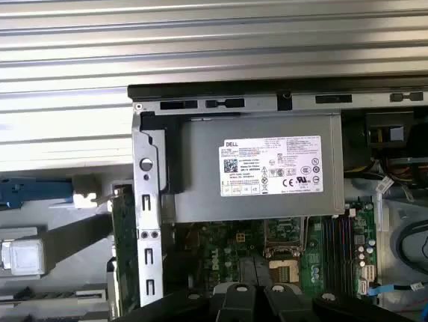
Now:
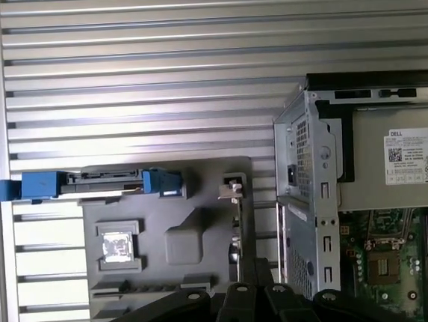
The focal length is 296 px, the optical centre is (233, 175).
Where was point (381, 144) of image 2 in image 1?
[216, 155]
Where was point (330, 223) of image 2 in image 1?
[152, 235]
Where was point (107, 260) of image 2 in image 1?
[5, 267]
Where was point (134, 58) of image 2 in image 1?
[37, 65]
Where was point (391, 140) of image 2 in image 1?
[227, 151]
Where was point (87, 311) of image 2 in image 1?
out of view
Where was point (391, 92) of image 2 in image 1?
[218, 102]
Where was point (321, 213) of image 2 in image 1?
[142, 225]
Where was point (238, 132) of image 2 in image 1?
hidden
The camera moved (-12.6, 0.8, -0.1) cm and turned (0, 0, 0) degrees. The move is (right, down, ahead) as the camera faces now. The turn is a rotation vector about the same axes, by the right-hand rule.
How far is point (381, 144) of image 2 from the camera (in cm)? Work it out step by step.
In image 1: (216, 155)
Lens distortion: small
Without the rotation = (216, 155) rotated by (0, 0, 0) degrees = (216, 155)
Disparity in x = 216 − 381 = -165 px
Pixels from centre = 216 − 233 = -17 px
Depth = (focal length × move right − pixels from centre × move ahead) ÷ disparity = (296 × (-12.6) − (-17) × (-0.1)) ÷ (-165) = (-3729.6 − 1.7) ÷ (-165) = -3731.3 ÷ (-165) = 22.6 cm
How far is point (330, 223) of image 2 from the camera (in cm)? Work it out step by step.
In image 1: (152, 235)
Lens distortion: small
Without the rotation = (152, 235) rotated by (0, 0, 0) degrees = (152, 235)
Disparity in x = 152 − 330 = -178 px
Pixels from centre = 152 − 233 = -81 px
Depth = (focal length × move right − pixels from centre × move ahead) ÷ disparity = (296 × (-12.6) − (-81) × (-0.1)) ÷ (-178) = (-3729.6 − 8.1) ÷ (-178) = -3737.7 ÷ (-178) = 21.0 cm
